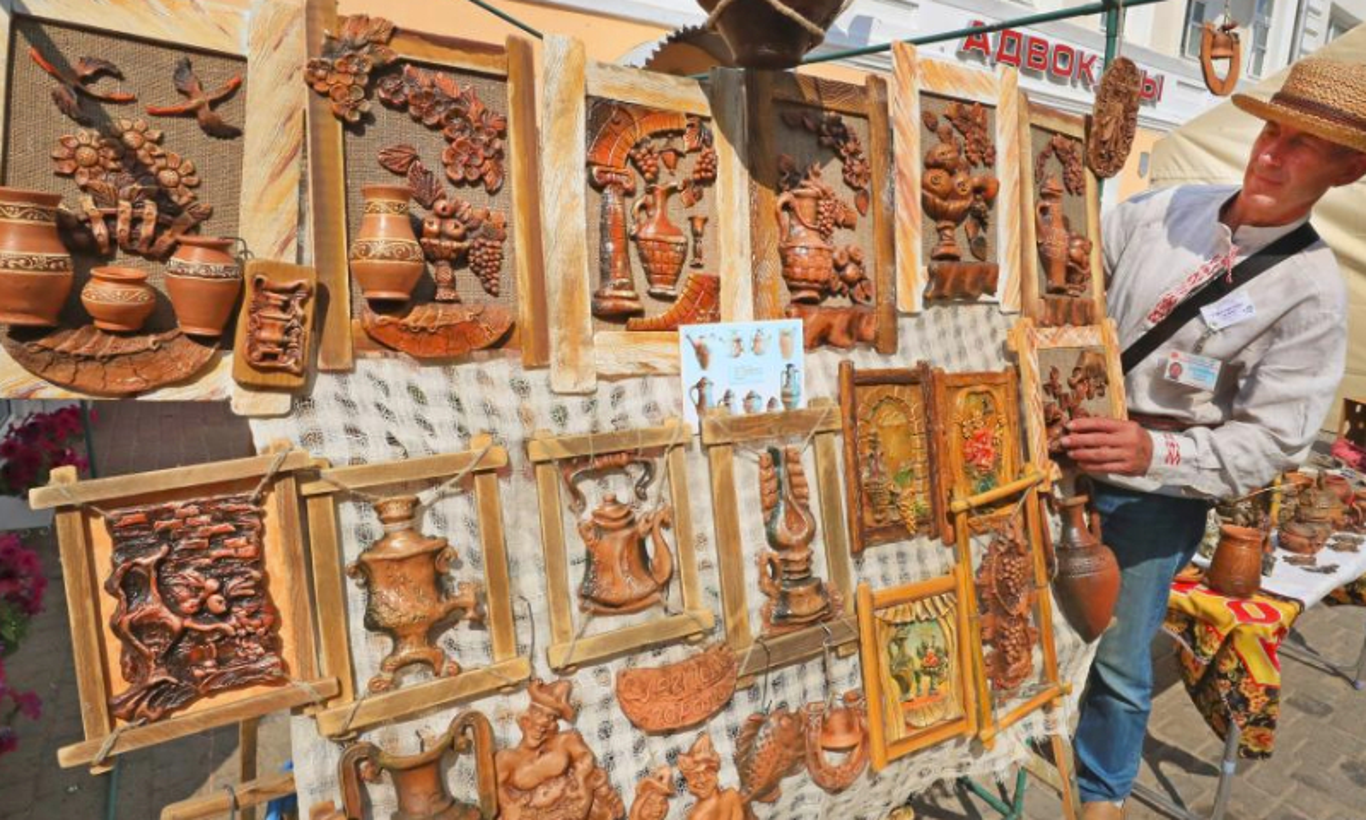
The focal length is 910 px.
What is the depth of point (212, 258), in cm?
110.8
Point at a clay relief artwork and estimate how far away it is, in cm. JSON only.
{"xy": [190, 603], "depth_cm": 113.1}
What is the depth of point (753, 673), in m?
1.480
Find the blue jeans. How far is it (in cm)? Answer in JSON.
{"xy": [1132, 632], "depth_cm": 195.3}
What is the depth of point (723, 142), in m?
1.442
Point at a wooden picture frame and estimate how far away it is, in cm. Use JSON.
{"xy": [603, 169], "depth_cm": 135.4}
